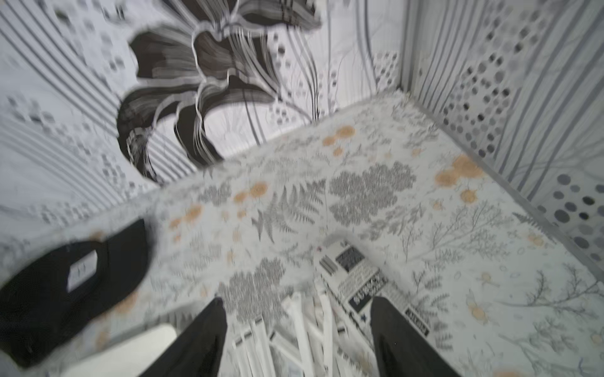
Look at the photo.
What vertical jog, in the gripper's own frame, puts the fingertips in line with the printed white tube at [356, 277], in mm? 120 down
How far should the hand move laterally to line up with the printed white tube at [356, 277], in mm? 69 to the right
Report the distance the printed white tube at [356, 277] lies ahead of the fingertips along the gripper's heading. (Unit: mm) 125
